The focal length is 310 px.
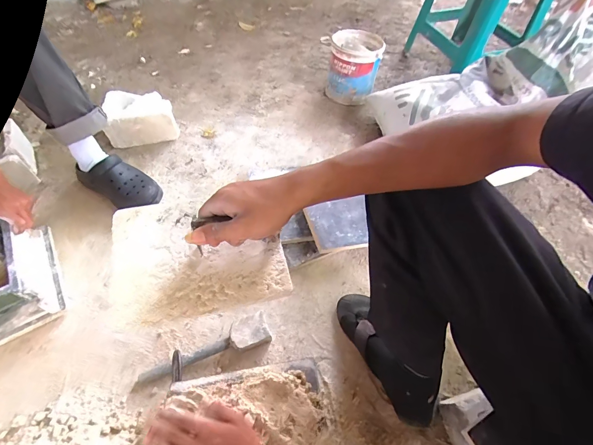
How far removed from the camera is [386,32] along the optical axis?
1507 millimetres

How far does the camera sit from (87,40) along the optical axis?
1.285 metres

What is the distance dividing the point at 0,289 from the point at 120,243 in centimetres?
33.5

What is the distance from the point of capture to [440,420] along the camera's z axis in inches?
23.06

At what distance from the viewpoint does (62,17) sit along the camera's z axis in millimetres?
1334

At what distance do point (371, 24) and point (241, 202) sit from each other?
5.009ft

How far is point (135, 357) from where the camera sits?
2.016ft

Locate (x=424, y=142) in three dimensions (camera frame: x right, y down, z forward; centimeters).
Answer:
(13.6, -8.4, 32.8)

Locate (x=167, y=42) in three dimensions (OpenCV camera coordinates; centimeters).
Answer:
(-53.6, -74.4, 128.4)

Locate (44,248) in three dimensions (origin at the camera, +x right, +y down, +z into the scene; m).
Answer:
(-0.564, 0.058, 0.694)

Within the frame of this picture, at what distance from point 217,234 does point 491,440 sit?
469 mm

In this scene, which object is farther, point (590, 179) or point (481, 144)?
point (481, 144)

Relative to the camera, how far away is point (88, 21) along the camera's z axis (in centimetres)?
134.9

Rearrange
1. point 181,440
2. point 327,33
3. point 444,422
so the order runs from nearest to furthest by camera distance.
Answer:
point 181,440 < point 444,422 < point 327,33

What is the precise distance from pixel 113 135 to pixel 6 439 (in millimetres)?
716

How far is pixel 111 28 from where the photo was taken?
1.334 meters

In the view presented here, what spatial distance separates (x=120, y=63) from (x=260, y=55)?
54.5cm

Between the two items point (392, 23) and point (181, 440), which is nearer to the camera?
point (181, 440)

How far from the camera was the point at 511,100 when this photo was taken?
0.821m

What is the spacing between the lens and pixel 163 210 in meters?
0.419

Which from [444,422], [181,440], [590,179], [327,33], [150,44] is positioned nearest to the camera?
[590,179]

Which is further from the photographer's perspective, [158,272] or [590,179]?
[158,272]

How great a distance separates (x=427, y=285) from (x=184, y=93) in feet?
3.420
